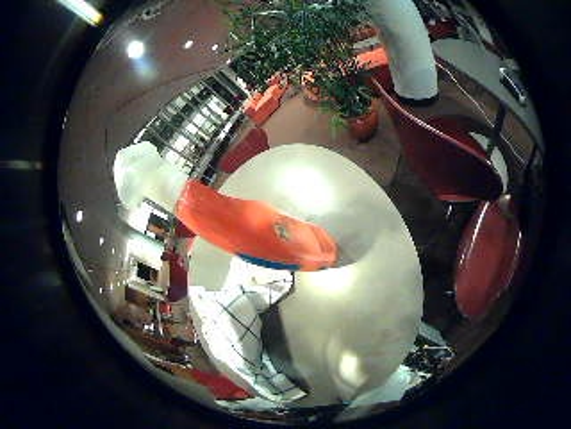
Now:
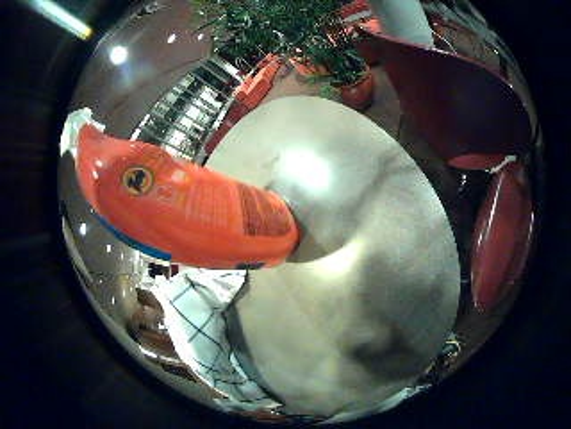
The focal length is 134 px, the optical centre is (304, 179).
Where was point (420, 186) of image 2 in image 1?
[401, 230]
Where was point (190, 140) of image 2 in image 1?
[193, 147]
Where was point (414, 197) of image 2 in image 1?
[398, 235]
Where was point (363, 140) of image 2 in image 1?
[374, 201]
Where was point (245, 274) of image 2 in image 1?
[291, 280]
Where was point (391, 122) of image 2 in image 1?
[393, 153]
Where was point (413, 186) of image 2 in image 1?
[397, 230]
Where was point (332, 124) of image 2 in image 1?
[355, 185]
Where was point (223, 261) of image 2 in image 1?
[313, 268]
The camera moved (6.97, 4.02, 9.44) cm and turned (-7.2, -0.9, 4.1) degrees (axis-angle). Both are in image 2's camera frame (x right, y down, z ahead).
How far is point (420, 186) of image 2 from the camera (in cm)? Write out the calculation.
Same point in image 1: (401, 230)
Lens distortion: too large to triangulate
Estimated depth ≈ 7.9 cm
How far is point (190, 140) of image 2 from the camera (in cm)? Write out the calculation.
Same point in image 1: (193, 147)
Lens distortion: too large to triangulate
Estimated depth ≈ 387.4 cm
